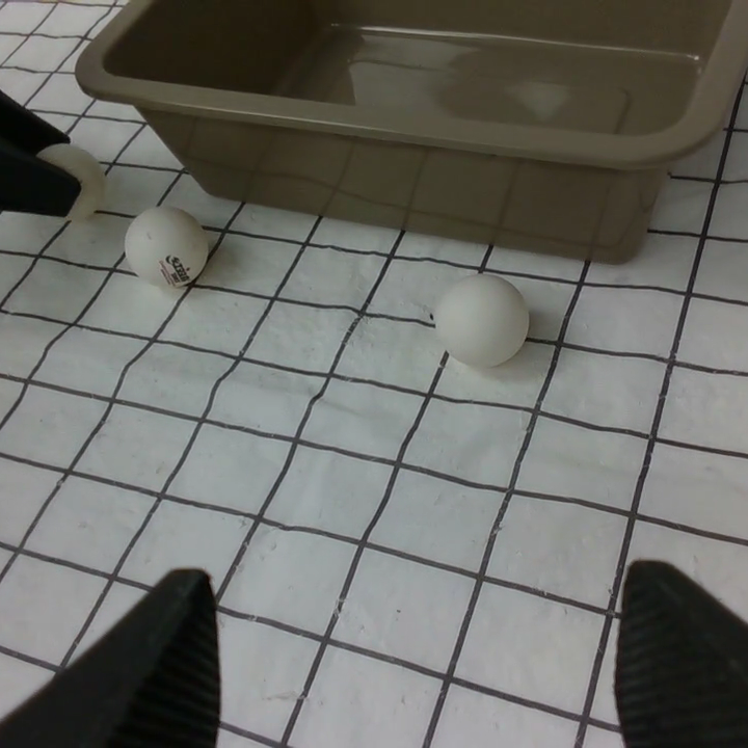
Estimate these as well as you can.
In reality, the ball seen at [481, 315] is 3.9 cm wide.
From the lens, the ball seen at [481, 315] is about 39.1 cm away.
